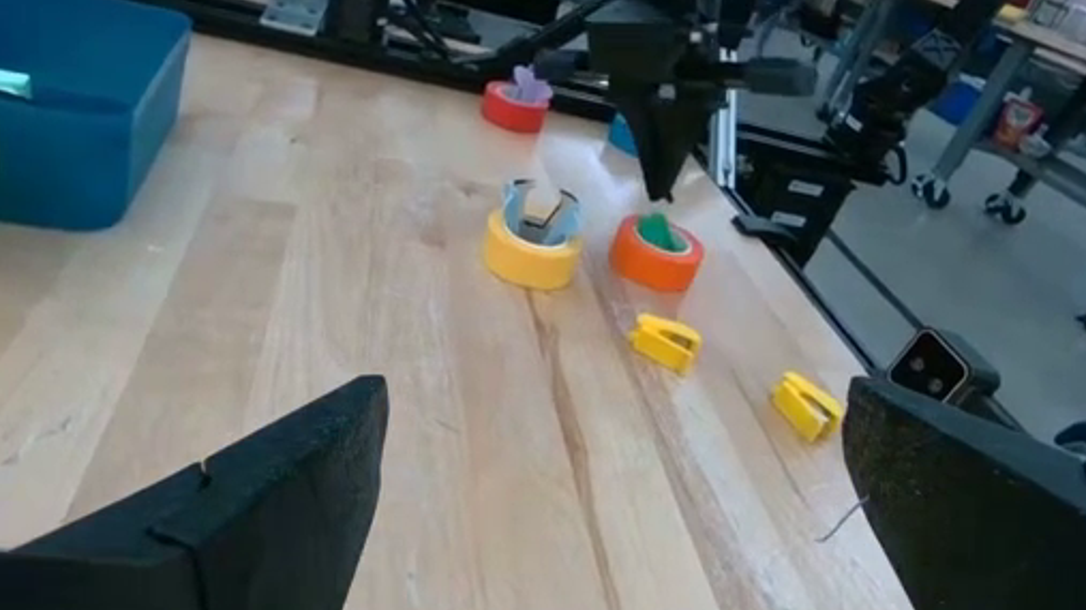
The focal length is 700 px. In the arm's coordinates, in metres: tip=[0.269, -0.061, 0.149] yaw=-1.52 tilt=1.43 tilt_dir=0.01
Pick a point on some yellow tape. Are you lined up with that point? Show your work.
Yellow tape: at (534, 255)
Going straight down, the gripper lands: below the image
Error right in the image ≈ 0.015 m
Error up in the image ≈ 0.286 m
Image right, in the arm's axes = (cos(yaw), sin(yaw)) = (cos(-1.52), sin(-1.52)) = (0.051, -0.999)
Image up, in the arm's axes = (-sin(yaw), cos(yaw)) = (0.999, 0.051)
Move = error right × image right + error up × image up = 0.015 × (0.051, -0.999) + 0.286 × (0.999, 0.051) = (0.286, 0.000) m
New position = tip + move = (0.269, -0.061) + (0.286, 0.000) = (0.555, -0.061) m
Length of the move = √(0.286² + 0.000²) = 0.286 m
Lined up (within 0.02 m)? 0.286 ≥ 0.02, so no
